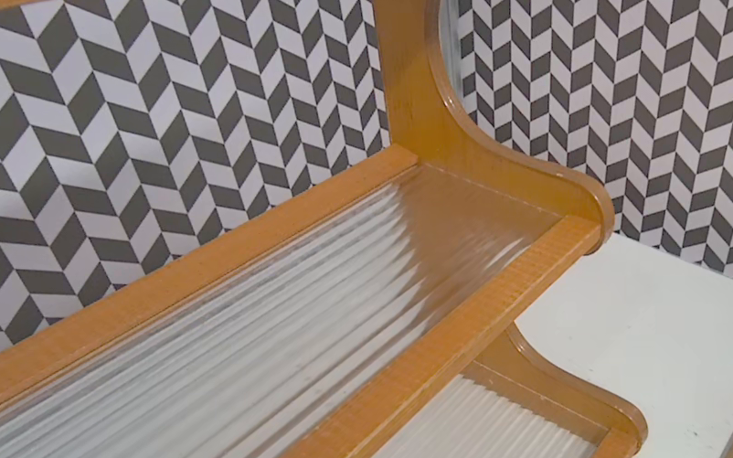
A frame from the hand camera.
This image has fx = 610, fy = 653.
How far off is the spot at pixel (x=217, y=141) from whoever took this picture? A rough figure will do. Answer: 61cm
How far off is the spot at pixel (x=278, y=412) from whoever took this picture? A rough figure will do. Answer: 23cm
How far off is the spot at pixel (x=158, y=229) from whoever took this picture? A rough figure will do. Answer: 59cm
How far off is the spot at pixel (x=363, y=381) from whoever took this picture? A rough figure will do. Answer: 23cm
